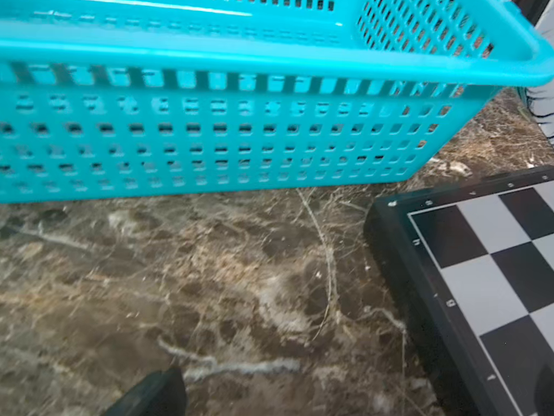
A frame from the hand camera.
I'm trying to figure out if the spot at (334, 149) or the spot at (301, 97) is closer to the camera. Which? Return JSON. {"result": "spot at (301, 97)"}
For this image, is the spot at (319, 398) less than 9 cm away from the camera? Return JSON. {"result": false}
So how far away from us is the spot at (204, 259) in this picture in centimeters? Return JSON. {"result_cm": 19.4}
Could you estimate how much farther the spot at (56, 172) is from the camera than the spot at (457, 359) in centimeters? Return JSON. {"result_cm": 4.1}
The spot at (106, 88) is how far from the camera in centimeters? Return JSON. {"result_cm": 14.3}
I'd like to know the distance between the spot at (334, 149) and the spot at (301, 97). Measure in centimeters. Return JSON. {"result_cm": 4.6}
